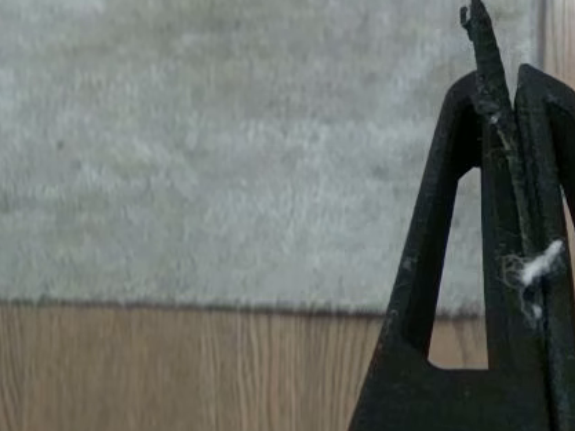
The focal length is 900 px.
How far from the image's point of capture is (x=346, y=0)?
62.8cm

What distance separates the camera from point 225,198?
0.646 meters

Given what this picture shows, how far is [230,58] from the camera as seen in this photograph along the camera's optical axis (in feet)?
2.117

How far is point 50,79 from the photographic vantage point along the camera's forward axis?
0.673 m

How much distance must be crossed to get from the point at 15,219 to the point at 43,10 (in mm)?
152

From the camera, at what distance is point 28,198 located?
0.677 metres

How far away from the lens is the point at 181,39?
2.141 ft

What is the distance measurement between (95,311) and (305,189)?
0.175 meters

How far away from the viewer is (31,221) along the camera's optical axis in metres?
0.676

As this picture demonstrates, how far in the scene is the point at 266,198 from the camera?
0.639 meters

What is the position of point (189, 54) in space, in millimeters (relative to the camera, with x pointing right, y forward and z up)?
(-67, 652, 115)

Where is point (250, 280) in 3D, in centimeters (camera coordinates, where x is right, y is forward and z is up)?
(-2.3, 64.1, -4.4)

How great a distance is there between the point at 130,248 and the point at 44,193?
7.4 centimetres

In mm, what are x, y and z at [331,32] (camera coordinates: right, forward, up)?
(32, 630, 129)

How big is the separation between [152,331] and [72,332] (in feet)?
0.189

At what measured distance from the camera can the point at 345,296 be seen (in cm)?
61.3
